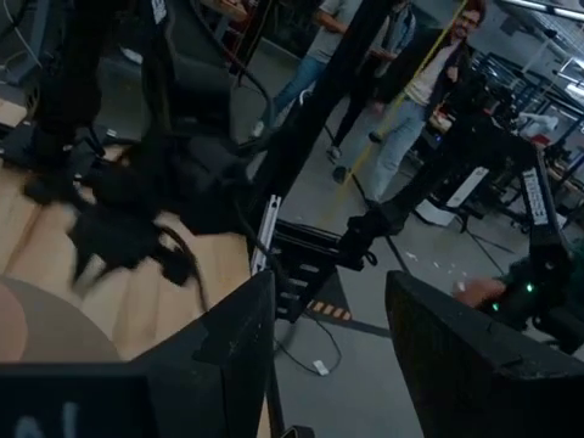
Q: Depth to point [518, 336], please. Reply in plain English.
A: By my estimate, point [518, 336] is 68 millimetres from the camera.
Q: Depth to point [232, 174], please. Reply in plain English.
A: By my estimate, point [232, 174] is 358 millimetres from the camera.
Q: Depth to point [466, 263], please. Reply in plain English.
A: By my estimate, point [466, 263] is 3896 millimetres from the camera.
